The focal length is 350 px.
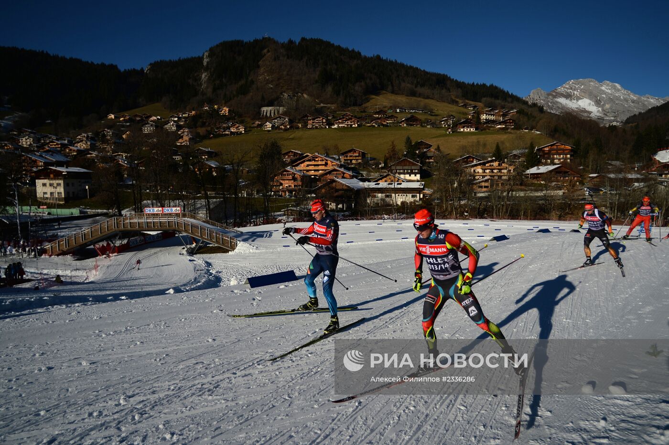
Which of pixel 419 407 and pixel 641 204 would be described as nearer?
pixel 419 407

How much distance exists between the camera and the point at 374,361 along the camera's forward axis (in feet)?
16.3

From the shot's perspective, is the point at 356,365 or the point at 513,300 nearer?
the point at 356,365

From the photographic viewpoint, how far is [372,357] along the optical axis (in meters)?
5.10

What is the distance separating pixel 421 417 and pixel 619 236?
18.9 meters

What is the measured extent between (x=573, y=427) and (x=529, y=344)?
2160 mm

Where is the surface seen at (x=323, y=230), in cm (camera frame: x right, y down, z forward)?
(-20, 14, 617)

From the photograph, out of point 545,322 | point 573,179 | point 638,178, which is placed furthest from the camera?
point 573,179

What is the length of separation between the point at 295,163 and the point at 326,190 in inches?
1013

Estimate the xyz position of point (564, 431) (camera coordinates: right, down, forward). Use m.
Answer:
(2.16, 1.97, 3.27)

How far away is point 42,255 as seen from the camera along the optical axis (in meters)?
26.5

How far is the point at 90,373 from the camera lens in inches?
187

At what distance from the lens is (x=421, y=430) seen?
11.3ft

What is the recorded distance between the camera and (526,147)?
78312 mm

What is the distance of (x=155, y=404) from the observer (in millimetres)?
3967

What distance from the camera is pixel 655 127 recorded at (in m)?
78.1

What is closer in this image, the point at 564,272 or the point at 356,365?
the point at 356,365

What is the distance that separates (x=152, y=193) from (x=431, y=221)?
47931 mm

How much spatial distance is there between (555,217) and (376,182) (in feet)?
81.9

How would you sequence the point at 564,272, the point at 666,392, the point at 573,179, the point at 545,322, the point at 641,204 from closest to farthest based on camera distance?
the point at 666,392, the point at 545,322, the point at 564,272, the point at 641,204, the point at 573,179

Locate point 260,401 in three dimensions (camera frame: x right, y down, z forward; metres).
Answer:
(-0.85, 2.06, 4.00)

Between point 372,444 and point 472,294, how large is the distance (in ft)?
7.15

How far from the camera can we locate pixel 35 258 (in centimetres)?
2600
